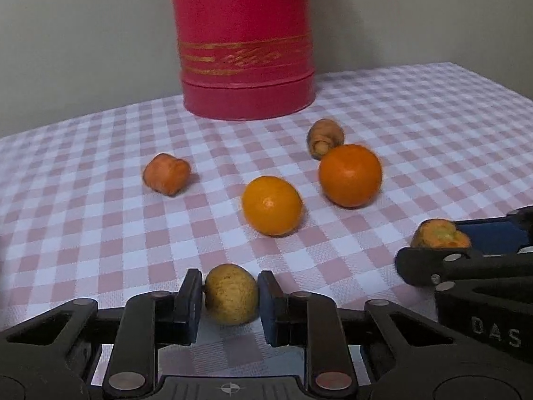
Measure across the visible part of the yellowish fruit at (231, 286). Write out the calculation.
Actual span ≈ 2.4 cm
Opposite edges: (231, 264), (231, 325)
Span in the image = 325 - 264 = 61 px
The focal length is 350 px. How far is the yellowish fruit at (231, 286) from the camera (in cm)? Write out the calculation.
Distance from the camera = focal length × actual span / span in the image = 350 × 2.4 / 61 = 13.8 cm
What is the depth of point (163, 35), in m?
0.384
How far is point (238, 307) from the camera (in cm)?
12.5
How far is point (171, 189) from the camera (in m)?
0.245
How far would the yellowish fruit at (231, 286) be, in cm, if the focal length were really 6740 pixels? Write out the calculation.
Distance from the camera = focal length × actual span / span in the image = 6740 × 2.4 / 61 = 265.2 cm
